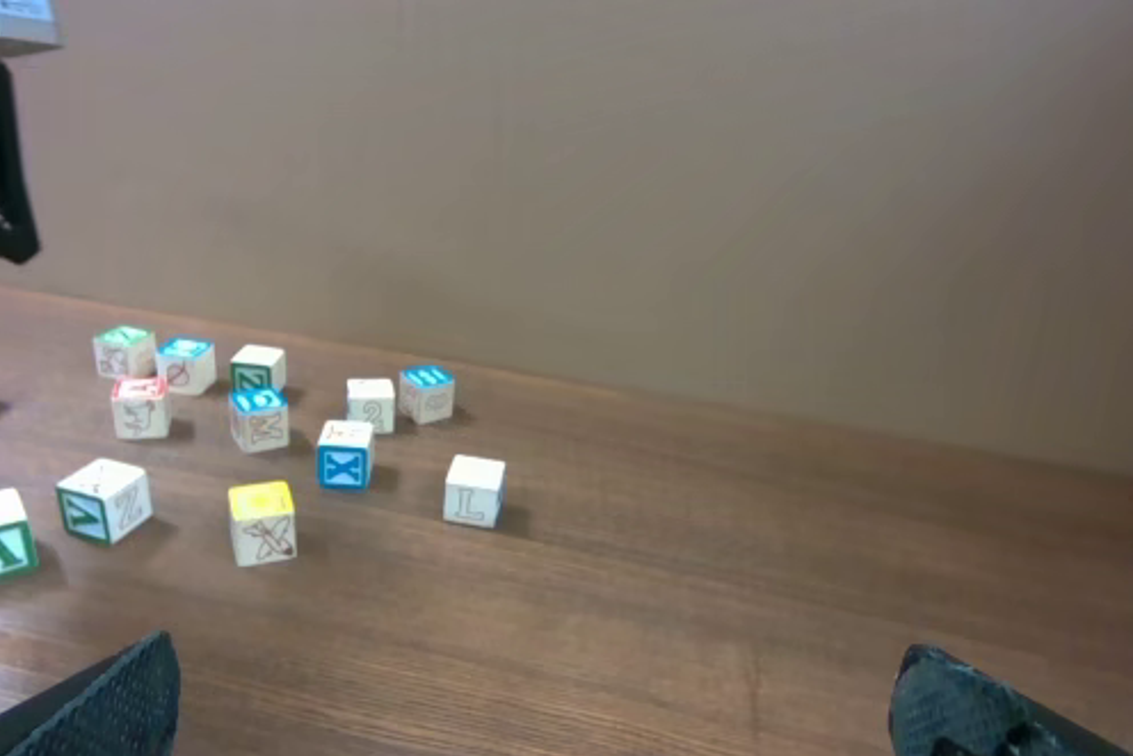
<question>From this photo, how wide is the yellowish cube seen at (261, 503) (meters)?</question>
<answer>0.030</answer>
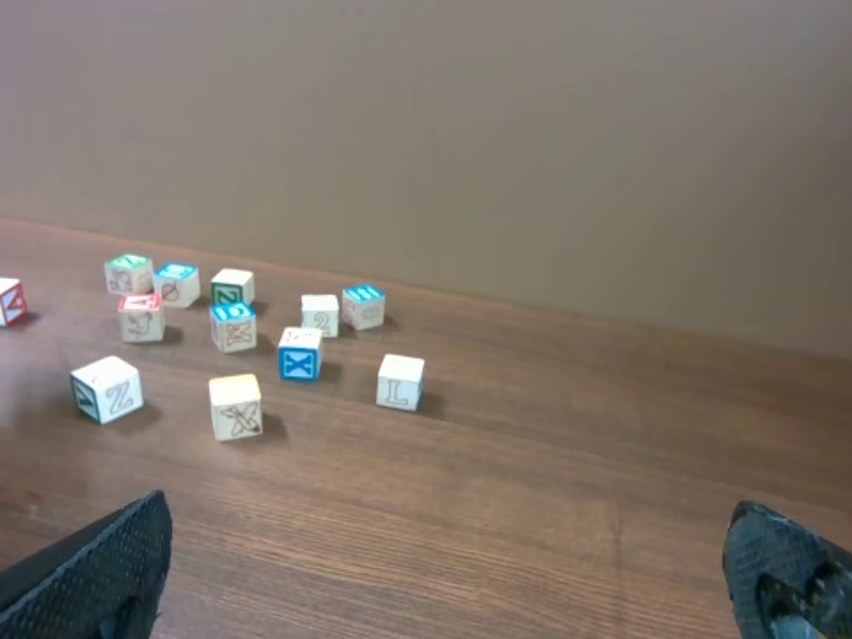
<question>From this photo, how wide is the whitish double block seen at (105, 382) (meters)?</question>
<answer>0.044</answer>
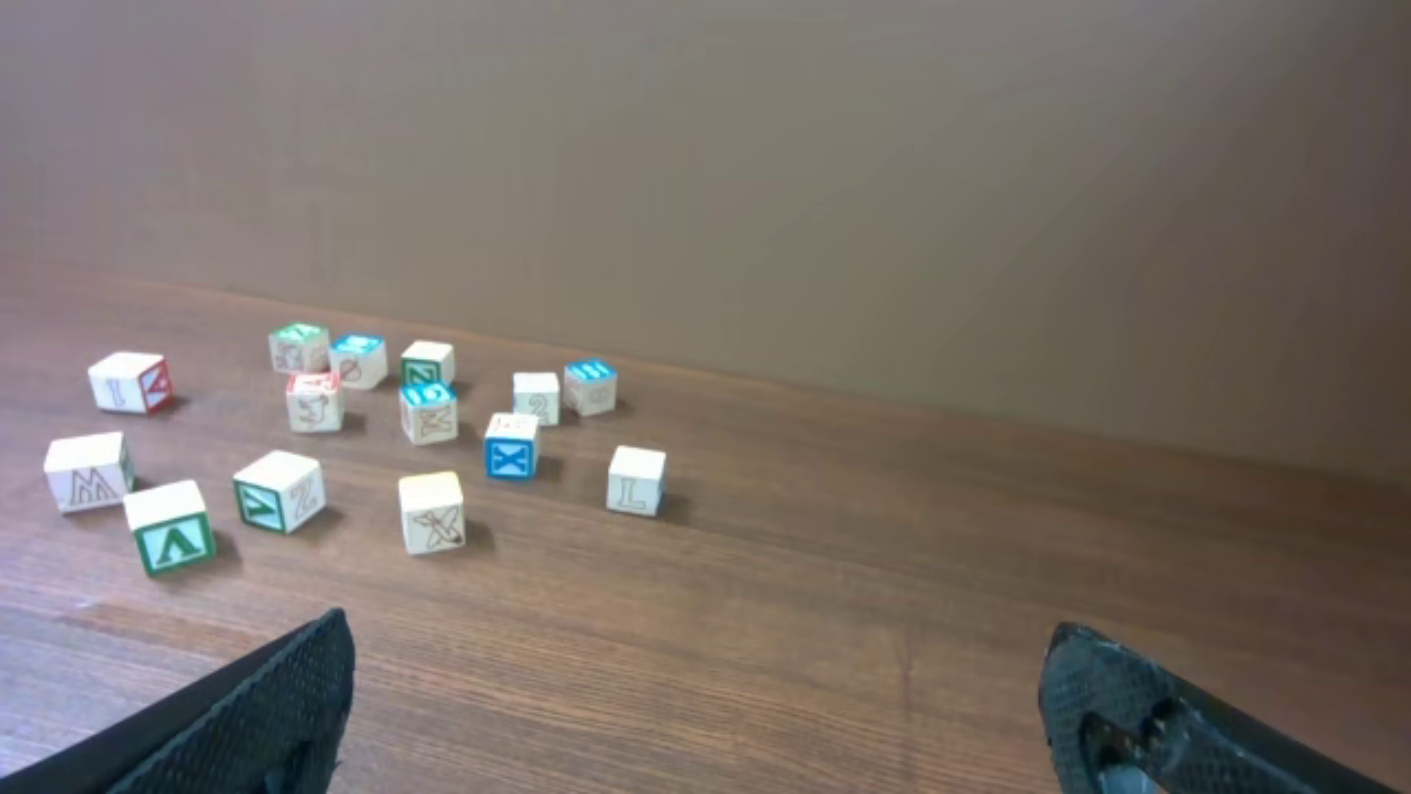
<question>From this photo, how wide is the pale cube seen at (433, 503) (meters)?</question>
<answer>0.029</answer>
